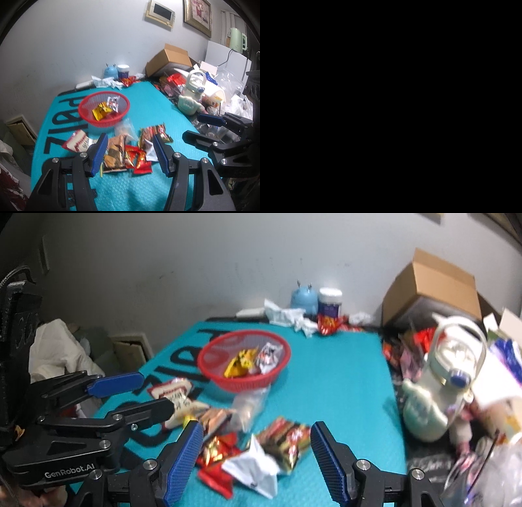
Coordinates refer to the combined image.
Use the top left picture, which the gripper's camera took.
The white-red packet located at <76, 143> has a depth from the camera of 21.0 centimetres.
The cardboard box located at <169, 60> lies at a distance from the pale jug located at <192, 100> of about 25.6 centimetres.
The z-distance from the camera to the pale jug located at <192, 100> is 32.7 centimetres.
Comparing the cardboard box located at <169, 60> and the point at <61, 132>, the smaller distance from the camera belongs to the point at <61, 132>.
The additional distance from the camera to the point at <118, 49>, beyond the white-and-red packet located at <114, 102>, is 14.6 centimetres.
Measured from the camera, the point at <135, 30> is 47.4 centimetres away.
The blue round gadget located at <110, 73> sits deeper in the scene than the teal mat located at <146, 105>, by 10.9 centimetres.
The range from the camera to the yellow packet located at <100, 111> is 33.6 centimetres.
